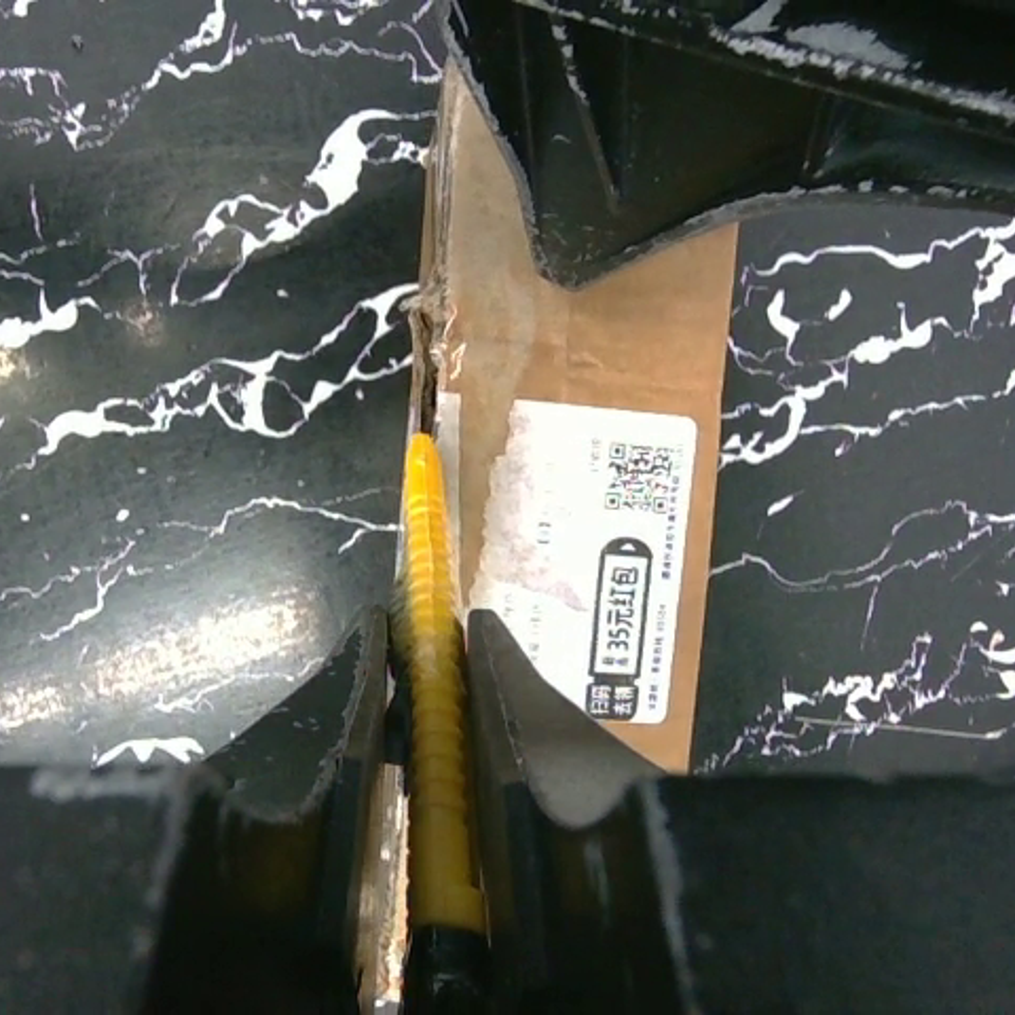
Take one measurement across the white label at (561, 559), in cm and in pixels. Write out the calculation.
True size ~ 4.8 cm
Edges: (483, 551), (679, 571)
Apparent size = sqrt((679 - 483)**2 + (571 - 551)**2) = 197 px
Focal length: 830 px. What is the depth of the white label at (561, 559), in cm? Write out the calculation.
Depth = focal length * true size / apparent size = 830 * 4.8 / 197 = 20.2 cm
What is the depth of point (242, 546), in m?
0.264
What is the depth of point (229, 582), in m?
0.265
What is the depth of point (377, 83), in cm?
25.7
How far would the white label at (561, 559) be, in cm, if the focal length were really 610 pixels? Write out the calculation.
Depth = focal length * true size / apparent size = 610 * 4.8 / 197 = 14.9 cm
